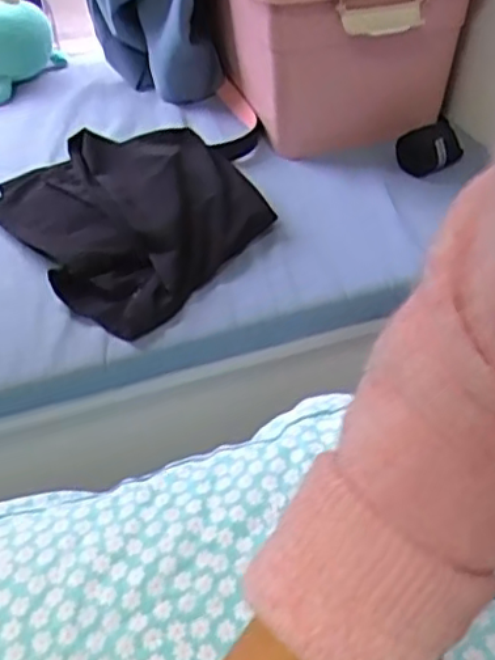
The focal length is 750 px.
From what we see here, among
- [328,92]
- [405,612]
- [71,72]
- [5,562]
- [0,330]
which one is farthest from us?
[71,72]

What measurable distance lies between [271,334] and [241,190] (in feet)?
0.730

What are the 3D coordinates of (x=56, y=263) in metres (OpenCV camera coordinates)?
(-0.251, -0.088, 1.004)

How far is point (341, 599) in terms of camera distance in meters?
0.368

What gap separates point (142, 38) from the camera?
145.7cm

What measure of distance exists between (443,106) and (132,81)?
0.615 metres

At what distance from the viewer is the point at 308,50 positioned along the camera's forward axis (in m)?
1.117

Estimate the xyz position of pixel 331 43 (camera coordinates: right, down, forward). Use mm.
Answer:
(129, -437, 1117)

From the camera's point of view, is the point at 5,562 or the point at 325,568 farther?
the point at 5,562

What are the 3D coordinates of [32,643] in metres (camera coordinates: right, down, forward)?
(-0.168, 0.245, 0.618)

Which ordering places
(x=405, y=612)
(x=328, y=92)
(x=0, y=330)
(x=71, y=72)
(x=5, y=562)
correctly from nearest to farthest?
(x=405, y=612) < (x=5, y=562) < (x=0, y=330) < (x=328, y=92) < (x=71, y=72)

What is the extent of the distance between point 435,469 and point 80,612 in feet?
1.288

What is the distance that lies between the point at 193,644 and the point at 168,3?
116.4 centimetres

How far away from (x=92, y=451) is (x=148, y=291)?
0.245 meters

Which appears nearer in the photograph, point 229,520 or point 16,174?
point 229,520

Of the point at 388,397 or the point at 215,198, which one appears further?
the point at 215,198

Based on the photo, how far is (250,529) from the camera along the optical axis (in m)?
0.682

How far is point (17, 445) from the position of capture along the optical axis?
0.957 m

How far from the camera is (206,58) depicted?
1417 mm

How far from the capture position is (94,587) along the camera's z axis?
2.157 feet

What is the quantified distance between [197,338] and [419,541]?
57.4 centimetres

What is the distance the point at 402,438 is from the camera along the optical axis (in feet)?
1.225

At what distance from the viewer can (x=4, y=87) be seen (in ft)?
4.607
